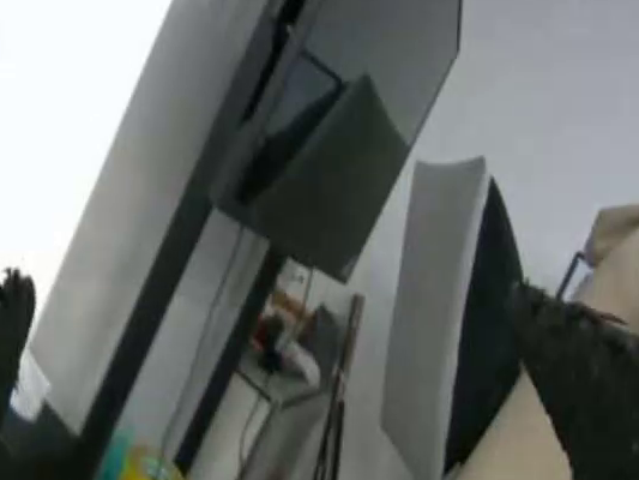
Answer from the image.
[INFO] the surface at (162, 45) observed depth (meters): 0.858
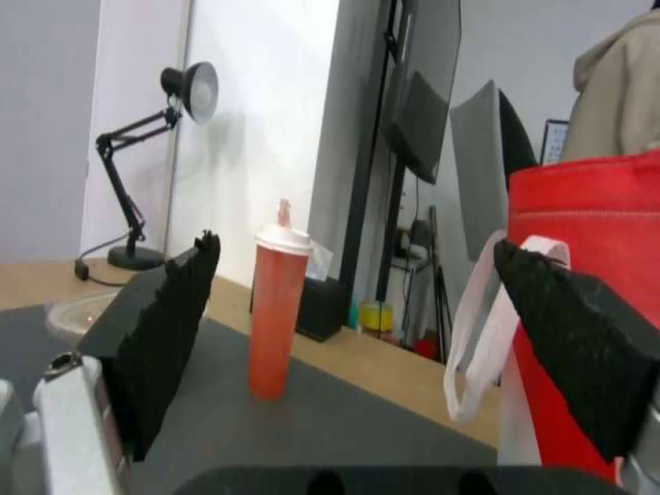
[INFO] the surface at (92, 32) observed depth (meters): 1.198
